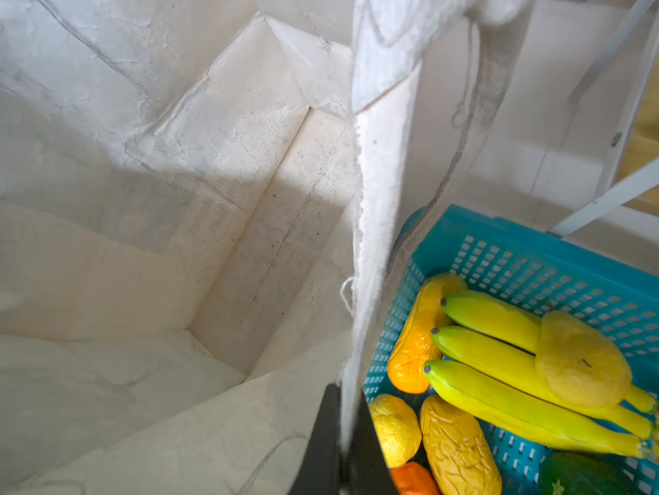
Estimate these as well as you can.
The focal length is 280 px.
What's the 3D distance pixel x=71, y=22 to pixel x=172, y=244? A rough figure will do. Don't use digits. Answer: Eighteen centimetres
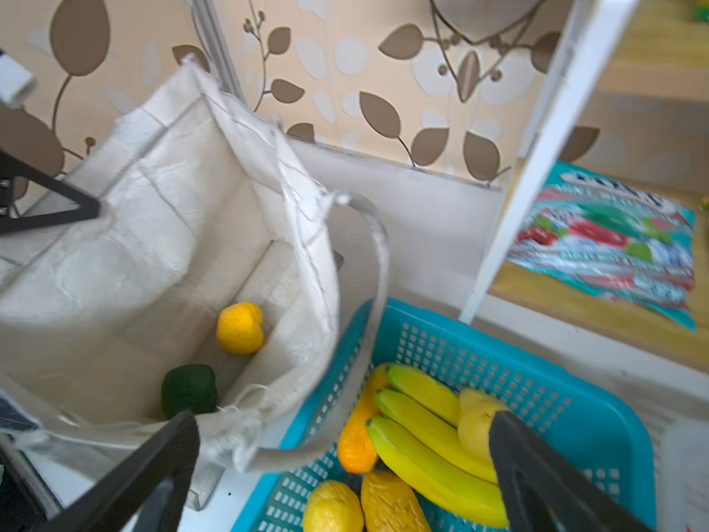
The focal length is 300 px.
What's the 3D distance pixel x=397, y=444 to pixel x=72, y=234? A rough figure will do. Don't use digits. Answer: Thirty-six centimetres
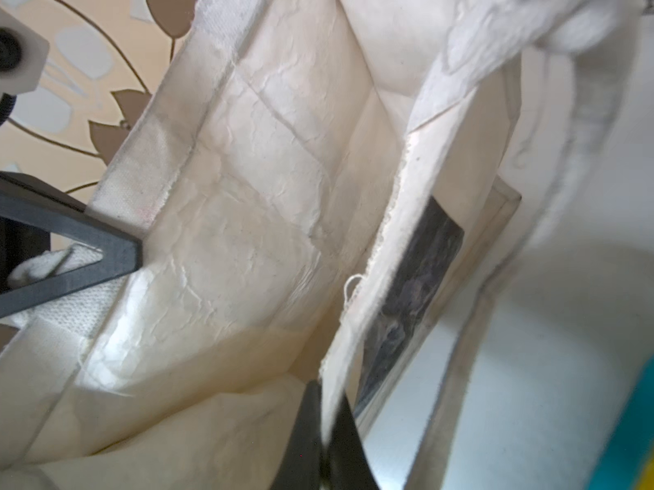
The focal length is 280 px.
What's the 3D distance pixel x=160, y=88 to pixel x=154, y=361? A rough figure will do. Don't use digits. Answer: Fifteen centimetres
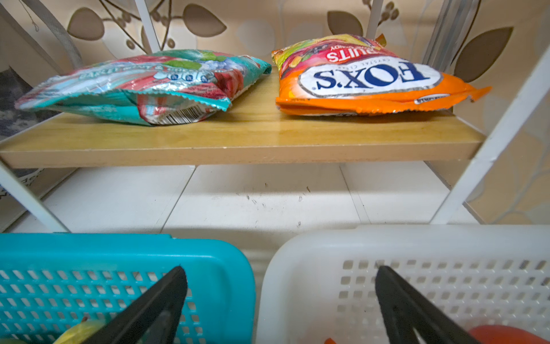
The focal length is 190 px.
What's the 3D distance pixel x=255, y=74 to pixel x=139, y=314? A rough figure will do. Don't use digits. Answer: Seventeen centimetres
